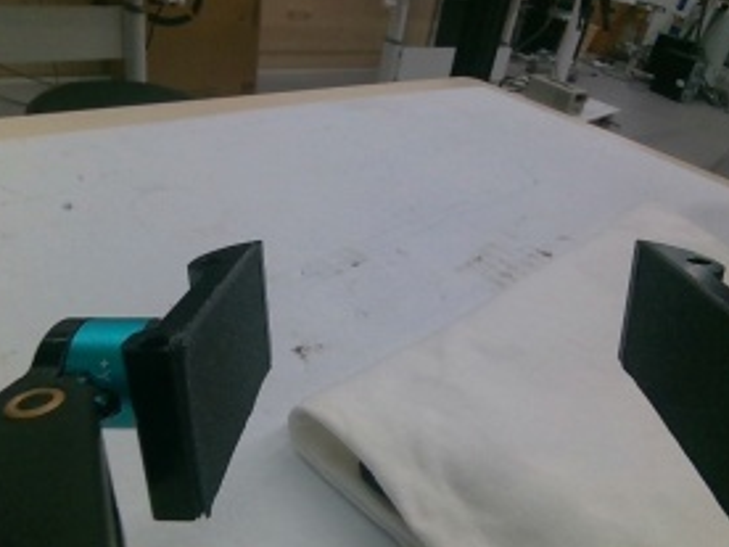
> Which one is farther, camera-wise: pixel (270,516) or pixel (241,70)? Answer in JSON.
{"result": "pixel (241,70)"}
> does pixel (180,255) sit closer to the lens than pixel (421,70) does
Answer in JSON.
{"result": true}
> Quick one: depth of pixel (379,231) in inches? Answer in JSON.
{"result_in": 13.3}
